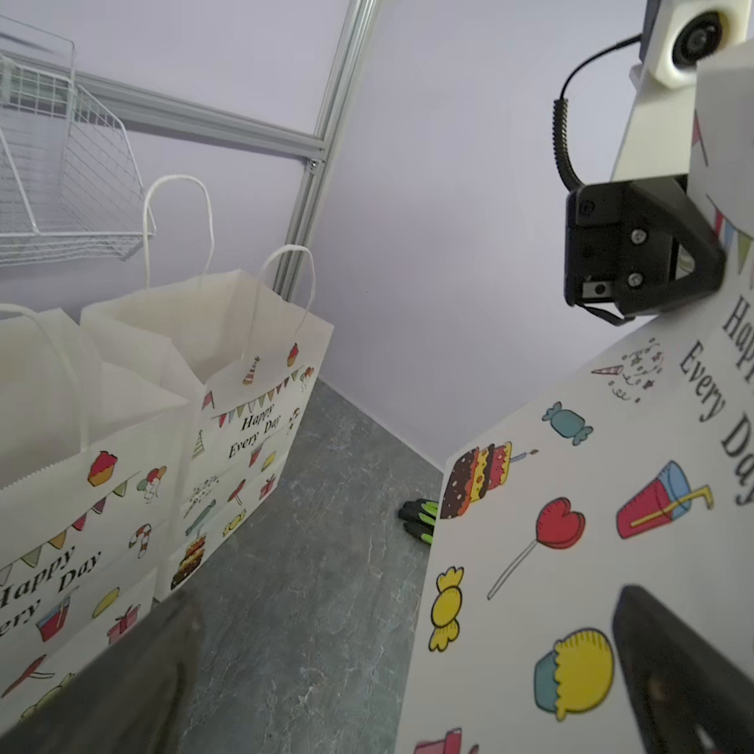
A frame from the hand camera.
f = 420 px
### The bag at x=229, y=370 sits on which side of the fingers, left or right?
Left

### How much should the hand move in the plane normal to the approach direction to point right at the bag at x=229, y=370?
15.3 cm to the left, then 8.2 cm down

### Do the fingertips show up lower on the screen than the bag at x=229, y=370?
Yes

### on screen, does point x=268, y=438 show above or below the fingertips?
Above

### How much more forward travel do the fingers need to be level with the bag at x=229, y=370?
Roughly 27.7 cm

